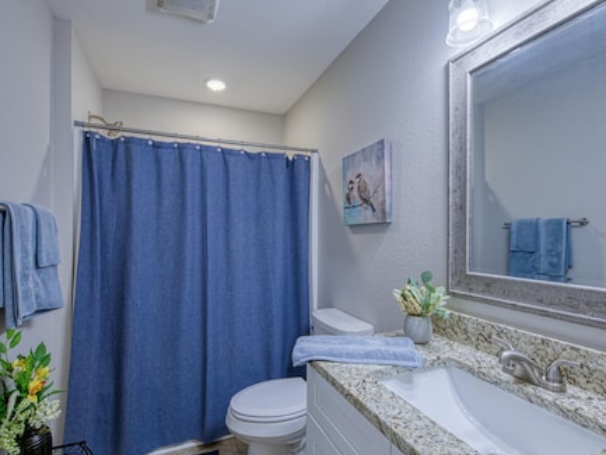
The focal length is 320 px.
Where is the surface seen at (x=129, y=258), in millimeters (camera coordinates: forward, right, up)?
(1776, -965, -178)

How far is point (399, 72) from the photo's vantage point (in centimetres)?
149

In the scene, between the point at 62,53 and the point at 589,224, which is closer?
the point at 589,224

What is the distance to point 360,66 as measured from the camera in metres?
1.79

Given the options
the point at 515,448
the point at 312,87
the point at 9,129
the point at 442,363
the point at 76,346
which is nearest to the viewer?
the point at 515,448

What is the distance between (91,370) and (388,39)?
2.23 metres

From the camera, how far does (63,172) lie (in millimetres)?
1698

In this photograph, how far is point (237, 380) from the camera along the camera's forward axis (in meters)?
1.92

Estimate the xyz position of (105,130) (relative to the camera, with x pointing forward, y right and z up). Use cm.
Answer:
(193, -116, 56)

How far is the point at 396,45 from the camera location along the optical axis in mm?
1510

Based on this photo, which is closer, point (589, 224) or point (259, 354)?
point (589, 224)

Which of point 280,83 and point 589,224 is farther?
point 280,83

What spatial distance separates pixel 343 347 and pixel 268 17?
1.61 metres

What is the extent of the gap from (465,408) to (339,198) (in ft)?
4.37

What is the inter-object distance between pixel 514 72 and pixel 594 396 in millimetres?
926

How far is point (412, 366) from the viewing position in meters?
0.92

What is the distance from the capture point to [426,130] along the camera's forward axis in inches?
52.0

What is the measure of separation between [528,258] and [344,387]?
26.1 inches

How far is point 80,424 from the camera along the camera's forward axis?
1582 mm

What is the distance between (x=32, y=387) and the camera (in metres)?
1.03

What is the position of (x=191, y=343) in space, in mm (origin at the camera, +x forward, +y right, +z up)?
(1852, -663, -694)

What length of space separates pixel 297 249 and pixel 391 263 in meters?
0.81

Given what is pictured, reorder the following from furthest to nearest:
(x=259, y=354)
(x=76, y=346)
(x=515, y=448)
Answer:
(x=259, y=354) → (x=76, y=346) → (x=515, y=448)
